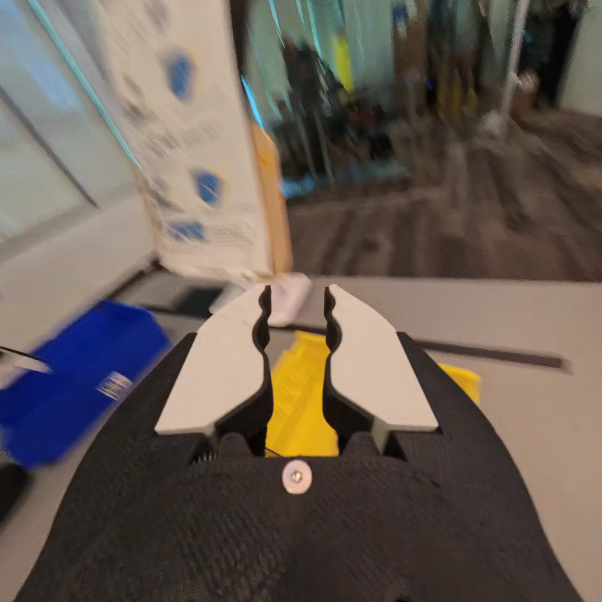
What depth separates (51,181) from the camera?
2.368 metres

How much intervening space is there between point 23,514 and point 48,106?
345.9 cm

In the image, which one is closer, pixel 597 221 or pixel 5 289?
pixel 597 221

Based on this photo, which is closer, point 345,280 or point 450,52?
point 345,280

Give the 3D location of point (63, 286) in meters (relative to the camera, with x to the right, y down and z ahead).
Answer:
(-2.268, -0.142, 2.408)

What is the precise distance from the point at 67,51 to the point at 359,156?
11.439ft

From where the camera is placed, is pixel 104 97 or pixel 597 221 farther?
pixel 104 97

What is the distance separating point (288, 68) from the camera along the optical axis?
3856 mm

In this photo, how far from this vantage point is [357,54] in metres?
4.354

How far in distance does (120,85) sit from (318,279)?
51.5 cm

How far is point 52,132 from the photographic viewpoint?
236.0 centimetres

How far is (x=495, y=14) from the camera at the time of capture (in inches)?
136.73

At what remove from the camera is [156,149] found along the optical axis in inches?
17.76

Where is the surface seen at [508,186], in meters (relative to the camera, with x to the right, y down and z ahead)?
(1.733, -0.959, 2.114)

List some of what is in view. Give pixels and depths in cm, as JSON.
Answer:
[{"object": "yellow bin", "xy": [299, 400], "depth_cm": 36.1}]

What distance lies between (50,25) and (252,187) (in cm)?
368.3

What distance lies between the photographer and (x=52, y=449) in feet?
1.383

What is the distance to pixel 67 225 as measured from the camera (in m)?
2.420
